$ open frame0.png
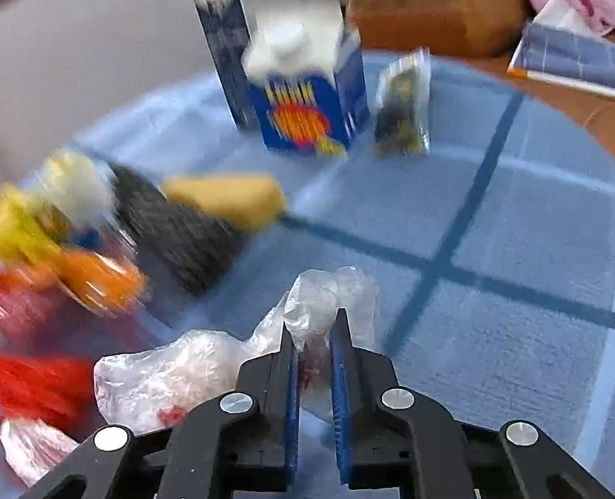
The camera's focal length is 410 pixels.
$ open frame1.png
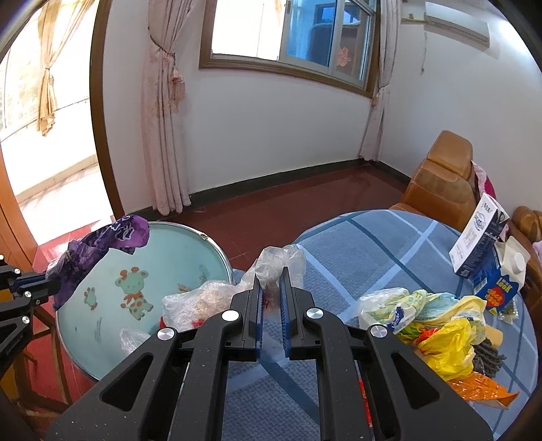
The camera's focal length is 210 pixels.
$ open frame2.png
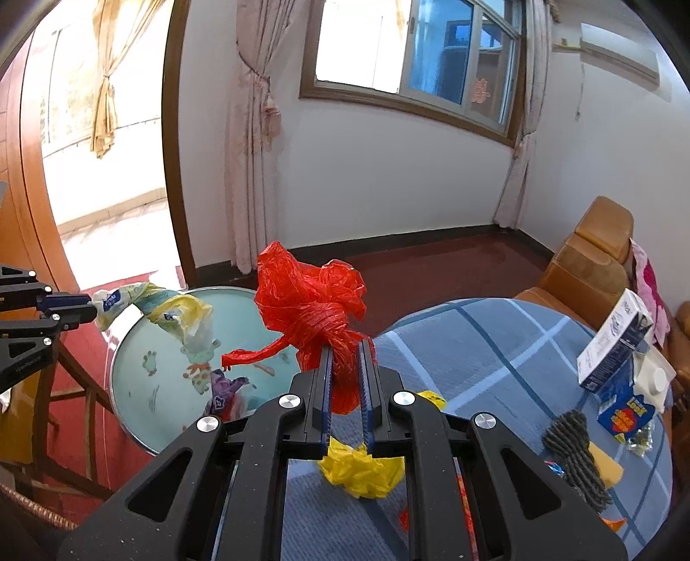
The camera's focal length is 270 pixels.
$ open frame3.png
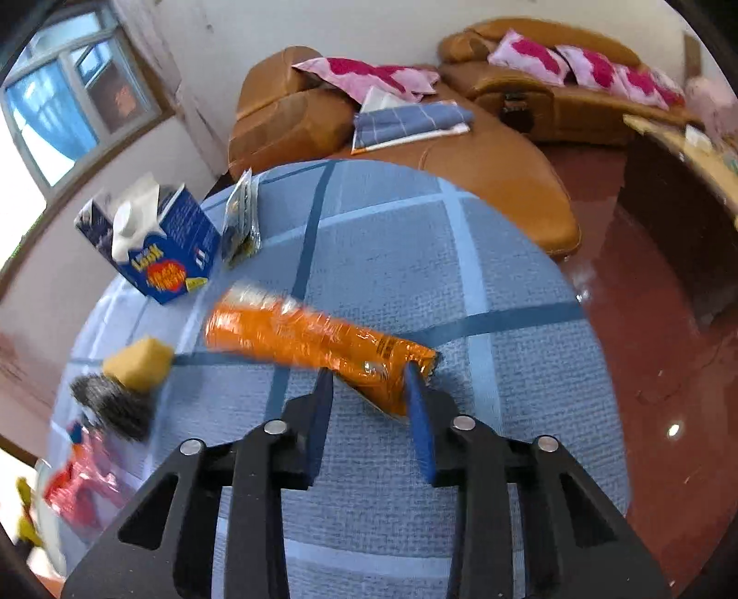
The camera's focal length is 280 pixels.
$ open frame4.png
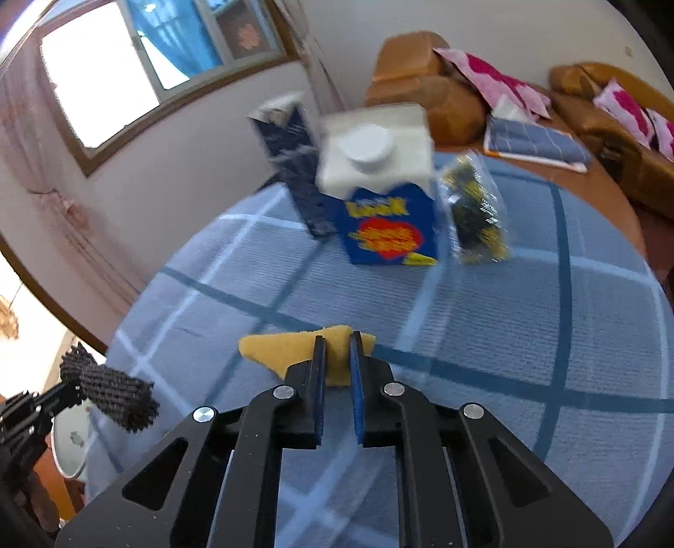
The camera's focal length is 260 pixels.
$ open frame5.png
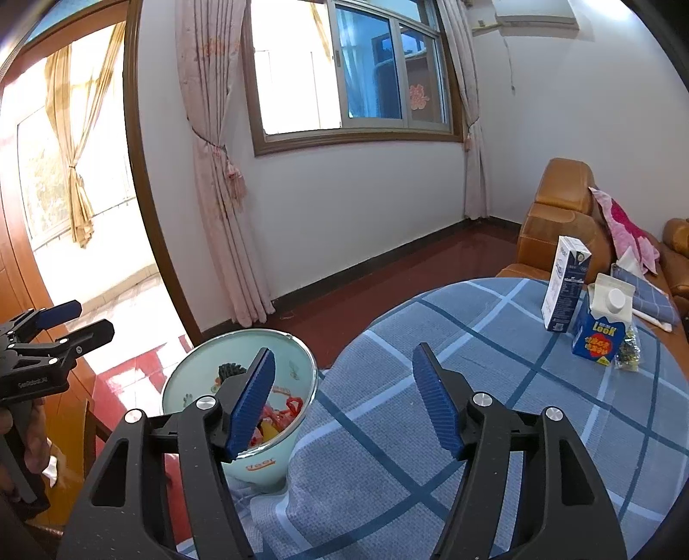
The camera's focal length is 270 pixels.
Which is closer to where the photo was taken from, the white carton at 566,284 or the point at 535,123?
The white carton at 566,284.

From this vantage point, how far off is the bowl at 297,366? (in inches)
15.1 in.

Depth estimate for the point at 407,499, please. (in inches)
6.2 in.

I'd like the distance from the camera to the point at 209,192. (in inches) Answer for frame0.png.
9.9 in.

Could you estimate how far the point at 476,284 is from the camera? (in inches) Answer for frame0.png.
7.9 in.

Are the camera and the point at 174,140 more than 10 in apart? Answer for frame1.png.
Yes.

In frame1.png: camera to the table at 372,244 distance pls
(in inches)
10.0 in.

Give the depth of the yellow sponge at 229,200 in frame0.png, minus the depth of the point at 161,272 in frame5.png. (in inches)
-29.5 in.

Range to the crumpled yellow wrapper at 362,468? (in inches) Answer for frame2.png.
4.9 in.

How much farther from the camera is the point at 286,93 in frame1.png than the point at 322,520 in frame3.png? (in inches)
44.5 in.

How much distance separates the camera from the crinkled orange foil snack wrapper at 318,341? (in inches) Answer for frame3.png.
4.8 in.

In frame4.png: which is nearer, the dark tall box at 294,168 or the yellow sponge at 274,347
The yellow sponge.

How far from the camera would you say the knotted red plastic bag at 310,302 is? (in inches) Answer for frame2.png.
5.0 in.

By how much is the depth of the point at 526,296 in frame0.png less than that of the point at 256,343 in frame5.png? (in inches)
8.2 in.

